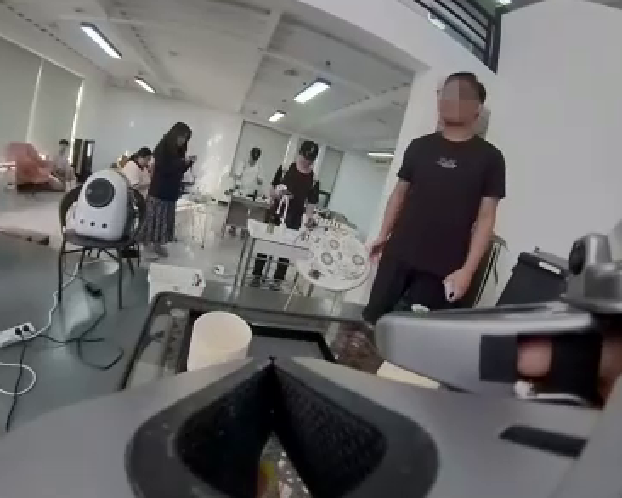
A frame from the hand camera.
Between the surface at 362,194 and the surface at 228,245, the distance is 362.6 centimeters.
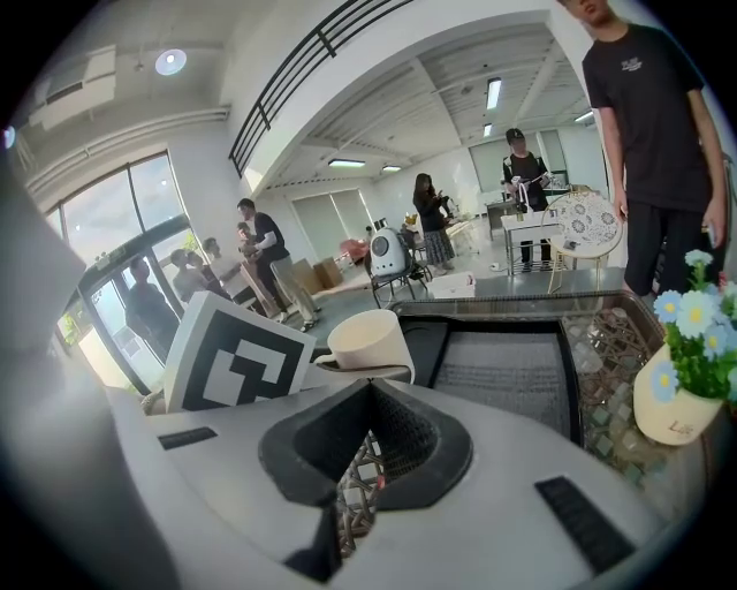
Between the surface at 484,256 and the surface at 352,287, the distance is 236.3 centimeters.
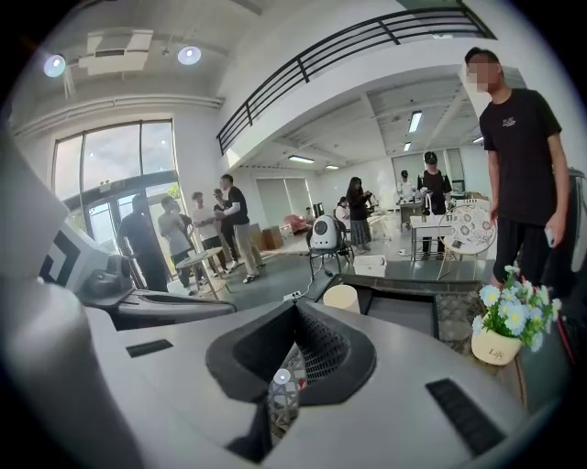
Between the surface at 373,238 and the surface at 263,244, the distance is 322.7 centimeters.
